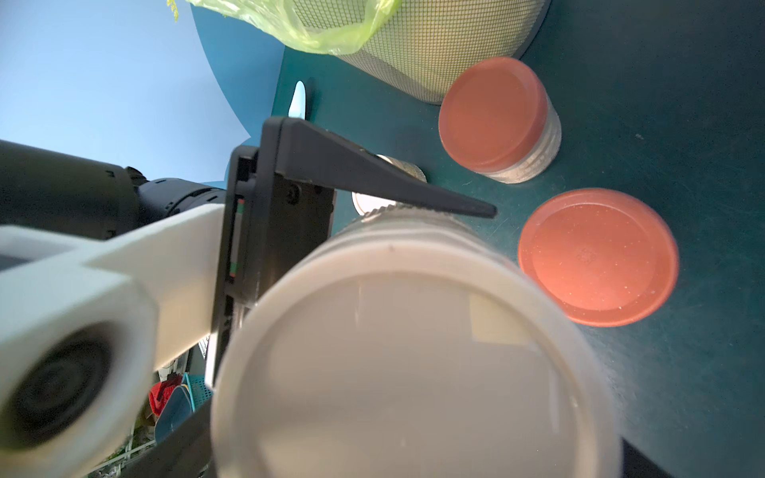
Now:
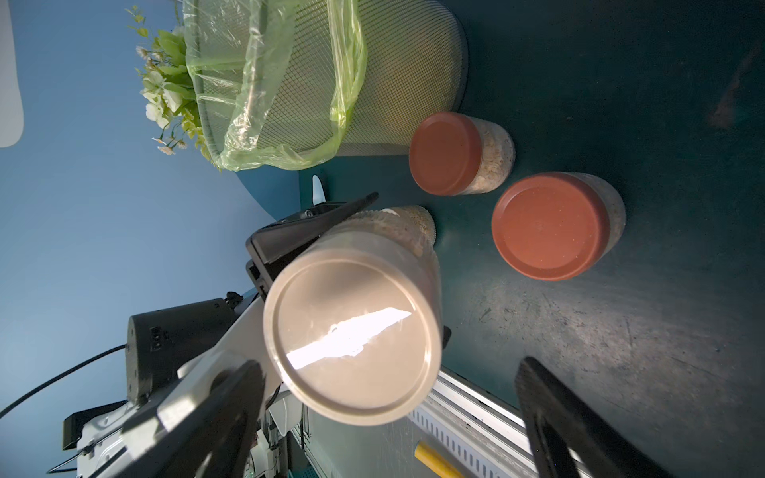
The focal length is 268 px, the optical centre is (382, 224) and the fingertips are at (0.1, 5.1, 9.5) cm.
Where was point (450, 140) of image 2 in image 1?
[511, 103]
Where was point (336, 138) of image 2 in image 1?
[367, 26]
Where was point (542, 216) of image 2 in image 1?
[596, 244]
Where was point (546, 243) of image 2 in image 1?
[586, 278]
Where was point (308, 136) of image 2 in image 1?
[322, 7]
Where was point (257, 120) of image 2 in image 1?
out of view
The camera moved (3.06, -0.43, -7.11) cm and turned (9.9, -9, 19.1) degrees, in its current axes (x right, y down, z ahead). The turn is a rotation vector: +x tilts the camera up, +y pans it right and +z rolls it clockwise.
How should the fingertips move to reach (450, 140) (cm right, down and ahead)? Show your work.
Match in image 1: (511, 103)
Lens distortion: small
Without the rotation = (511, 103) rotated by (-9.9, 9, -19.1) degrees = (513, 106)
Shift in x = 513 - 450 = 63 px
Pixels from centre = 513 - 382 = 131 px
Depth = (focal length * move right - pixels from centre * move ahead) / shift = (268 * 3.06 - 131 * (-7.11)) / 63 = (820.08 - (-931.41)) / 63 = 1751.49 / 63 = 27.8 cm
Right of the camera ≈ 7.0 cm
Down from the camera ≈ -8.1 cm
Offset = (right, down, depth) - fingertips = (7.0, -8.1, 27.8) - (0.1, 5.1, 9.5) = (6.9, -13.2, 18.3) cm
If I closed now, would that point be between the fingertips? no
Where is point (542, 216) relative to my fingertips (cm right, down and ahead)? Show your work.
Match in image 1: (596, 244)
Lens distortion: small
Without the rotation = (596, 244) rotated by (-9.9, 9, -19.1) degrees = (678, 206)
Shift in x = 678 - 542 = 136 px
Pixels from centre = 678 - 382 = 296 px
Depth = (focal length * move right - pixels from centre * move ahead) / shift = (268 * 3.06 - 296 * (-7.11)) / 136 = (820.08 - (-2104.56)) / 136 = 2924.64 / 136 = 21.5 cm
Right of the camera = (x - centre x) * depth / focal length = (542 - 382) * 21.5 / 268 = 12.8 cm
Down from the camera = (y - centre y) * depth / focal length = (216 - 224) * 21.5 / 268 = -0.6 cm
Offset = (right, down, depth) - fingertips = (12.8, -0.6, 21.5) - (0.1, 5.1, 9.5) = (12.7, -5.7, 12.0) cm
If I closed now, would that point be between the fingertips? no
